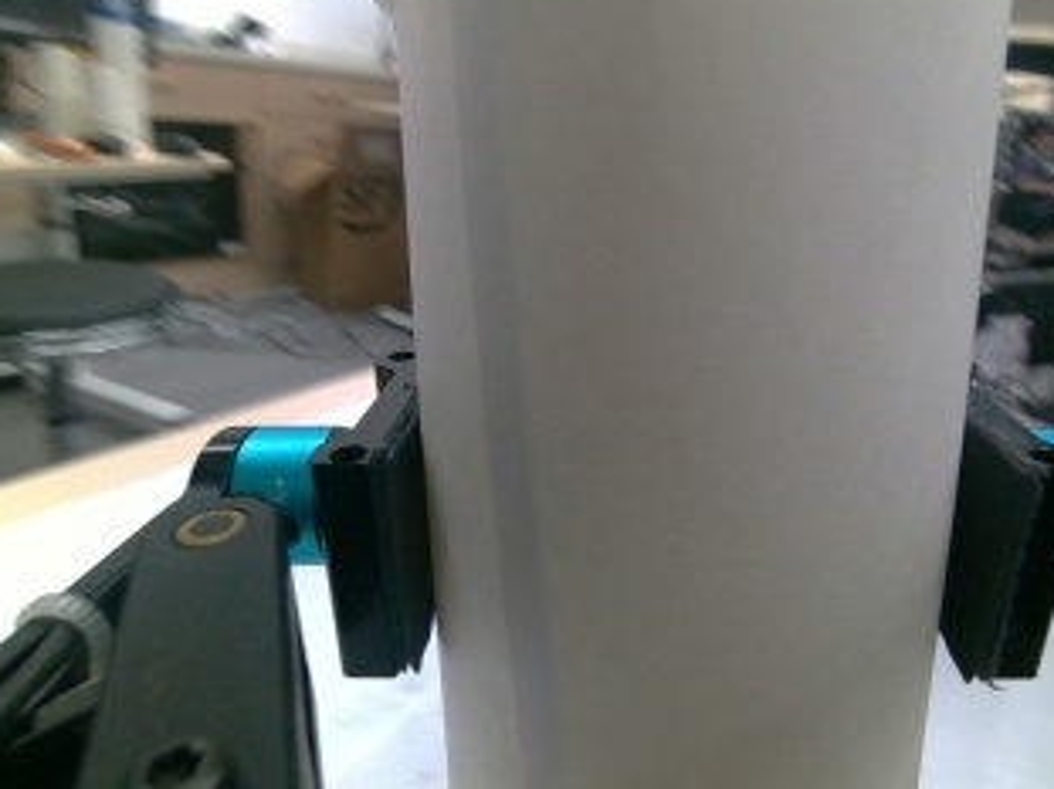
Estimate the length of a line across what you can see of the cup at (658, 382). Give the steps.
Physical span ≈ 5.8 cm
Edge pixels: (418, 382), (967, 382)
Apparent span = 967 - 418 = 549 px
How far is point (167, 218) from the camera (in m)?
2.426
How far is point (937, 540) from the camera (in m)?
0.079
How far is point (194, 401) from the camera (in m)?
1.838
